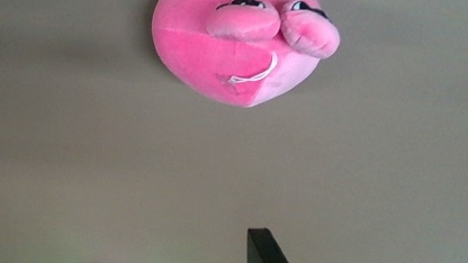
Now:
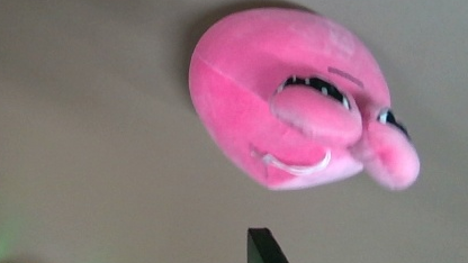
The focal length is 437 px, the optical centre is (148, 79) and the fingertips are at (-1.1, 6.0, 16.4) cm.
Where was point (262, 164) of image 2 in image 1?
[231, 86]
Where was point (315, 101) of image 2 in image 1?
[235, 11]
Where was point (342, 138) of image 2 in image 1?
[264, 30]
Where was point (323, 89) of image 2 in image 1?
[242, 3]
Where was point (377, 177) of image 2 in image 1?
[312, 52]
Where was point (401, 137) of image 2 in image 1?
[314, 15]
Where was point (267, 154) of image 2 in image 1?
[231, 77]
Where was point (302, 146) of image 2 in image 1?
[253, 58]
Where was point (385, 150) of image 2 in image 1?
[304, 27]
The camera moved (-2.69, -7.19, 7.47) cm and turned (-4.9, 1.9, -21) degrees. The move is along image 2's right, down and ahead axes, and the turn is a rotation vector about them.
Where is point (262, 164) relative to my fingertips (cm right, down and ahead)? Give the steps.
Same point in image 1: (231, 86)
Lens distortion: small
Corrected for the turn = (231, 86) rotated by (4.9, -1.9, 21) degrees = (215, 76)
Parallax in y = 76 − 164 = -88 px
Pixels from centre = 76 − 79 = -3 px
Depth = (focal length × move down − pixels from centre × move ahead) / parallax = (437 × (-7.19) − (-3) × 7.47) / (-88) = (-3142.03 − (-22.41)) / (-88) = -3119.62 / (-88) = 35.5 cm
Right of the camera = (x − centre x) × depth / focal length = (262 − 148) × 35.5 / 437 = 9.3 cm
Down from the camera = (y − centre y) × depth / focal length = (164 − 79) × 35.5 / 437 = 6.9 cm
Offset = (right, down, depth) − fingertips = (9.3, 6.9, 35.5) − (-1.1, 6.0, 16.4) = (10.4, 0.9, 19.1) cm
Is that point where the fingertips would close? no
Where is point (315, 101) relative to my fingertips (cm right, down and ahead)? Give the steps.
Same point in image 1: (235, 11)
Lens distortion: small
Corrected for the turn = (235, 11) rotated by (4.9, -1.9, 21) degrees = (247, 7)
Parallax in y = 7 − 101 = -94 px
Pixels from centre = 7 − 79 = -72 px
Depth = (focal length × move down − pixels from centre × move ahead) / parallax = (437 × (-7.19) − (-72) × 7.47) / (-94) = (-3142.03 − (-537.84)) / (-94) = -2604.19 / (-94) = 27.7 cm
Right of the camera = (x − centre x) × depth / focal length = (315 − 148) × 27.7 / 437 = 10.6 cm
Down from the camera = (y − centre y) × depth / focal length = (101 − 79) × 27.7 / 437 = 1.4 cm
Offset = (right, down, depth) − fingertips = (10.6, 1.4, 27.7) − (-1.1, 6.0, 16.4) = (11.7, -4.6, 11.3) cm
Is that point where the fingertips would close? no
